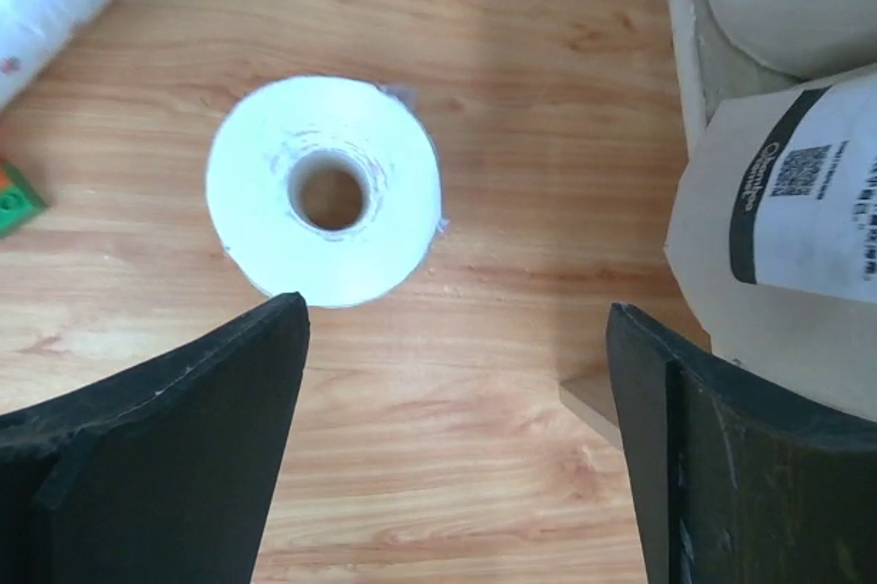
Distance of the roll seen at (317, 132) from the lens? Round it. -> 0.29 metres
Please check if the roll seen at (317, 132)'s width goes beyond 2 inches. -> Yep
